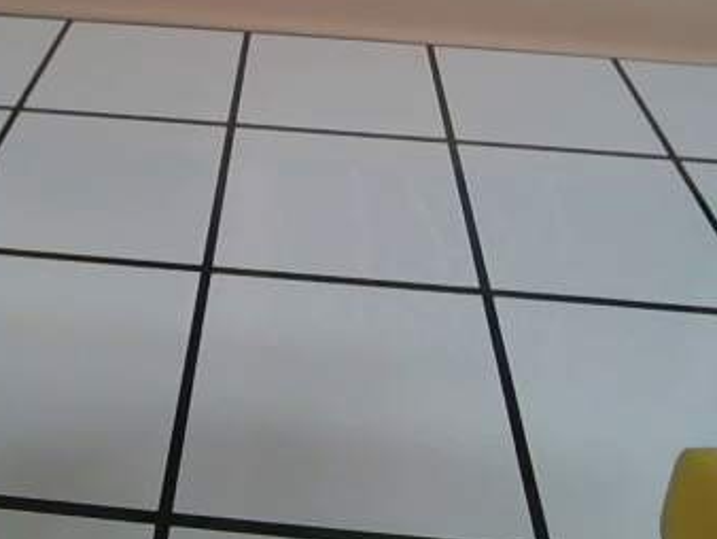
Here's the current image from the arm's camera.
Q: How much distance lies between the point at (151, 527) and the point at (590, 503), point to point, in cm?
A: 12.0 cm
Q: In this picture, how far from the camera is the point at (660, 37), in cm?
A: 49.8 cm
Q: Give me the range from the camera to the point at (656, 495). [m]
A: 0.254 m
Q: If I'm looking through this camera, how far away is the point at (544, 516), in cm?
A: 24.2 cm
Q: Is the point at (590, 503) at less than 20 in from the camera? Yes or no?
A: Yes
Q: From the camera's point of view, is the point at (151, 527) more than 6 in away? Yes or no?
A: Yes
